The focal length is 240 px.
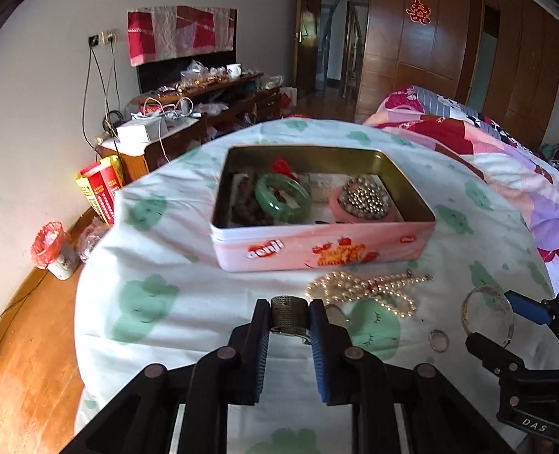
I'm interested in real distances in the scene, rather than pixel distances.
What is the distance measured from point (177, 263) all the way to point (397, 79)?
308.7 centimetres

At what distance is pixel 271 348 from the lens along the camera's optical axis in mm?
145

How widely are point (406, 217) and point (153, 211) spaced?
0.914 ft

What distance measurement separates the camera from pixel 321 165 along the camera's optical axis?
1.003ft

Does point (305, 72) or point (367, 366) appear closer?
point (367, 366)

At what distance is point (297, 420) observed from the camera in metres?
0.106

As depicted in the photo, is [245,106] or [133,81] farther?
[245,106]

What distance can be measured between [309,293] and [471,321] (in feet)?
0.510

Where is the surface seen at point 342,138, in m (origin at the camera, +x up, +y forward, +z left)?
(0.159, 0.403, -0.110)

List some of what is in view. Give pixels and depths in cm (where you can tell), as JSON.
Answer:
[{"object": "pink tin", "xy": [324, 248], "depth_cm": 18.7}, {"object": "pearl necklace", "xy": [367, 290]}, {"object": "bead bracelet", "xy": [365, 201]}, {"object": "green bangle", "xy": [282, 201]}, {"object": "red bin", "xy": [51, 250]}, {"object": "wristwatch", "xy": [289, 316], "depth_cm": 10.6}]

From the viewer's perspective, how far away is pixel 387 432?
3.7cm

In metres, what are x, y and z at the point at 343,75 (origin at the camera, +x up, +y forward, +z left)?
(3.014, 3.968, -1.215)

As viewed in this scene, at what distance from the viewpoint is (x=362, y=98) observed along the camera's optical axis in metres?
2.625

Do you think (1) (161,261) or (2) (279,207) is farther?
(2) (279,207)

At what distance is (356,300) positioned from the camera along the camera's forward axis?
0.176 metres

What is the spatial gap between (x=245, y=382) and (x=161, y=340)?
106 mm

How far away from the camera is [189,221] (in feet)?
0.764

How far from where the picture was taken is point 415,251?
0.658ft
